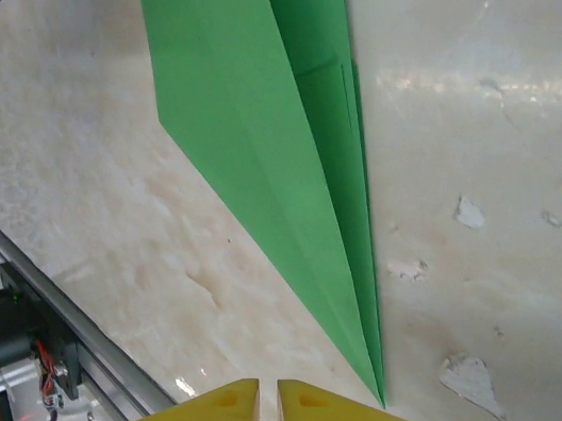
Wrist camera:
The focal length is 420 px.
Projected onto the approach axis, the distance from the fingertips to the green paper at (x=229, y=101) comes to 82 millimetres.
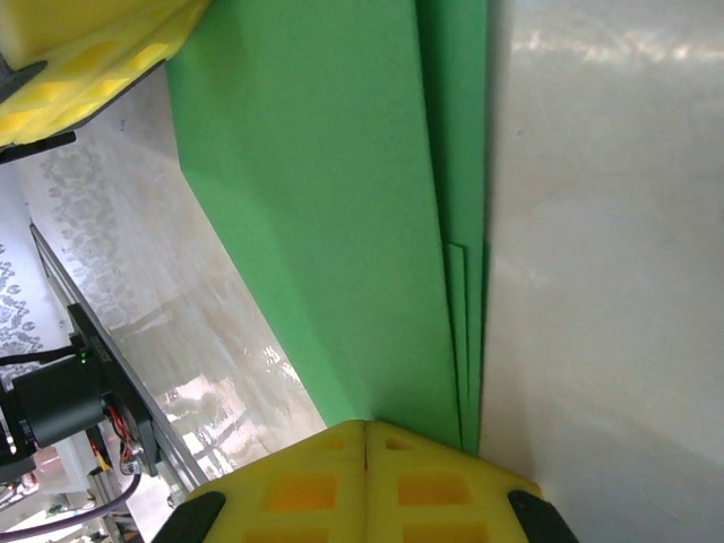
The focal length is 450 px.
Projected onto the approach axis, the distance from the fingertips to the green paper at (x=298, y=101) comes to 11 millimetres.
